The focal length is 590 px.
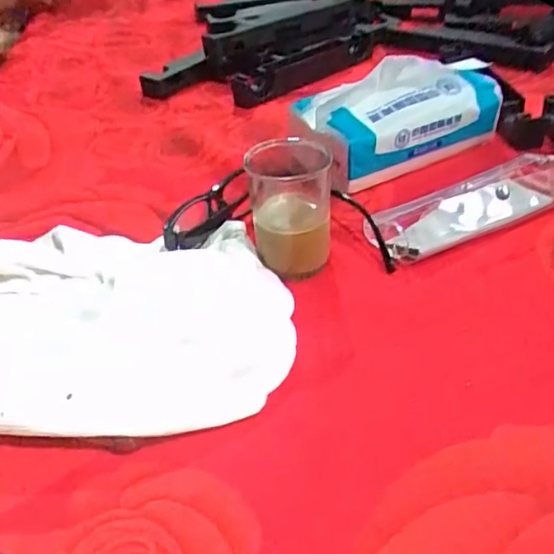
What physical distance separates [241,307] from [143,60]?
21.83 inches

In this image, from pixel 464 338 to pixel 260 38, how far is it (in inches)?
16.74

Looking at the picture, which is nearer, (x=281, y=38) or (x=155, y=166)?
(x=155, y=166)

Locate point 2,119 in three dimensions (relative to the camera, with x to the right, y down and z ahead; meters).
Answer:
(-0.299, -0.172, 0.643)

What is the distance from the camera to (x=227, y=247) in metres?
0.377

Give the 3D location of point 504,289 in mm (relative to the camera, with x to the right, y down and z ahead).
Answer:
(139, 8, 361)

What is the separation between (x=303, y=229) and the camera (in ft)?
1.202

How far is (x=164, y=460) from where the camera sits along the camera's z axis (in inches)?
11.53

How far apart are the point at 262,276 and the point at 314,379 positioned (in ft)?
0.263

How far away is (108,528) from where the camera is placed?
0.876 ft

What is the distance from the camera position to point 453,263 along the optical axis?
38.3cm

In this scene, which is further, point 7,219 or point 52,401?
point 7,219

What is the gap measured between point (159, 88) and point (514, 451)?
0.550 meters

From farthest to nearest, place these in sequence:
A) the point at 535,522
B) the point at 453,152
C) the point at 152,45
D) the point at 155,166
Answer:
the point at 152,45
the point at 155,166
the point at 453,152
the point at 535,522

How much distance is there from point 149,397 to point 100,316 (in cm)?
6.7

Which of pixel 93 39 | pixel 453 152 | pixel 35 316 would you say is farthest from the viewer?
pixel 93 39

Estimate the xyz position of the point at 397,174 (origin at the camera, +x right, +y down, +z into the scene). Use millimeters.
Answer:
(96, -81, 468)

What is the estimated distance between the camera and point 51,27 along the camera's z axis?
84.3 centimetres

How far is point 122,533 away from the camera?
265 mm

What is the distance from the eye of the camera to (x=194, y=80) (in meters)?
0.666

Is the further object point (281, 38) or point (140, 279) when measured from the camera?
point (281, 38)

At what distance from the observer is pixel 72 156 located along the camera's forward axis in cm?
57.2

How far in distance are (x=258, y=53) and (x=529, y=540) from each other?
1.745 ft
